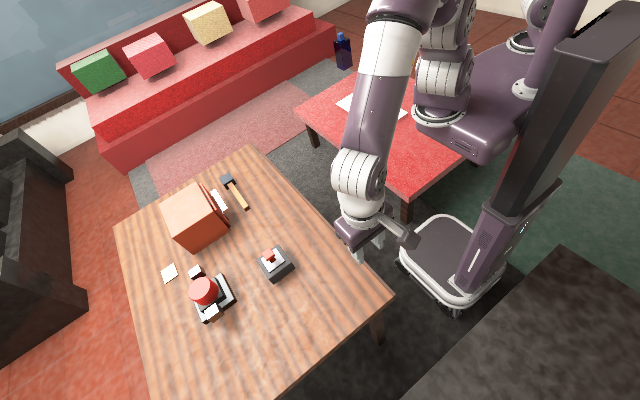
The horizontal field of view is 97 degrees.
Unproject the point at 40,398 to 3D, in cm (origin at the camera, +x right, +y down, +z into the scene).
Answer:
(-172.5, 122.5, 175.6)

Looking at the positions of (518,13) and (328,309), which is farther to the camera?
(518,13)

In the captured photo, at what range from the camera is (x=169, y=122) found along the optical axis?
289.7 centimetres

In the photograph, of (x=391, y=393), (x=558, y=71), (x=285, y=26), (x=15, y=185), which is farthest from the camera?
(x=285, y=26)

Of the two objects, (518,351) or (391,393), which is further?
(391,393)

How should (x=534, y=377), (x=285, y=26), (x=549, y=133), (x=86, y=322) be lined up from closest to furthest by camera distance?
1. (x=549, y=133)
2. (x=534, y=377)
3. (x=86, y=322)
4. (x=285, y=26)

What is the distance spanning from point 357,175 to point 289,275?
30.28 inches

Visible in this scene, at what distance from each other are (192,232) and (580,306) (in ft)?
5.059

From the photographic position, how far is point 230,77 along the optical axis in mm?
3079

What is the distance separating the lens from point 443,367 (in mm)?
1083

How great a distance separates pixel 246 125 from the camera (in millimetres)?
2983

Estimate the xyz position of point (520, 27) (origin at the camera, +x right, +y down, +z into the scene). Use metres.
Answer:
(2.162, -1.860, 3.069)

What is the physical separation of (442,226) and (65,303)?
8.143 feet

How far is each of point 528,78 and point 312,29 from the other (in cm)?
318.7

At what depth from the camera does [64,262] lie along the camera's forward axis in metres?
2.308

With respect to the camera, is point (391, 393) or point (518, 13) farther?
point (518, 13)

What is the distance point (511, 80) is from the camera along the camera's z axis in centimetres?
72.7

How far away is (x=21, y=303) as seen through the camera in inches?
68.59

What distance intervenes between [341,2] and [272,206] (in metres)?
4.459

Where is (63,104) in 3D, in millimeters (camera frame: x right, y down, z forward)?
(-2856, -1063, 3168)

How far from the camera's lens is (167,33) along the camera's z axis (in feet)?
10.215

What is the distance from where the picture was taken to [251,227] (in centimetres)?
121.7

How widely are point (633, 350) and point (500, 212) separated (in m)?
0.750
